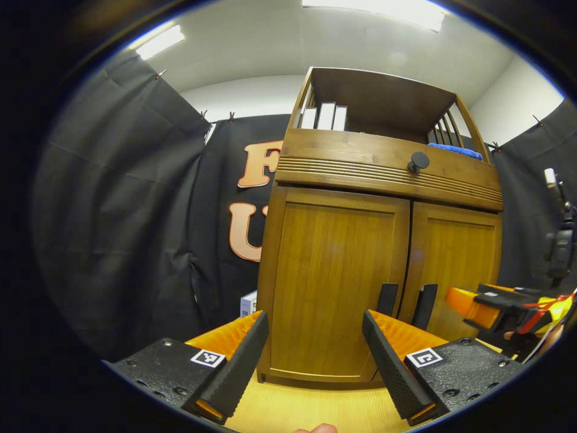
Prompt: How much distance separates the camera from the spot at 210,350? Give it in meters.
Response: 0.076 m

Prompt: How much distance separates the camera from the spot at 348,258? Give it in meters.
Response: 0.319 m

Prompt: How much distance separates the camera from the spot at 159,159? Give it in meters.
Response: 0.754 m

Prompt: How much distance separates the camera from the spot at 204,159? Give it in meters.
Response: 1.016 m

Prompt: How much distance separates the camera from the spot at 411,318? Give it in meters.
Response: 0.269 m

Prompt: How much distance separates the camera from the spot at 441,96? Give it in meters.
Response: 0.418 m

